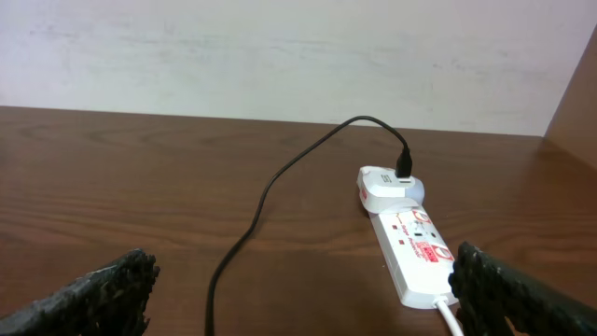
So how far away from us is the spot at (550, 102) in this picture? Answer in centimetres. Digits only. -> 61.3
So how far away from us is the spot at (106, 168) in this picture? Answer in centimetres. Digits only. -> 43.5
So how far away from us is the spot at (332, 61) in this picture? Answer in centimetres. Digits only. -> 56.0
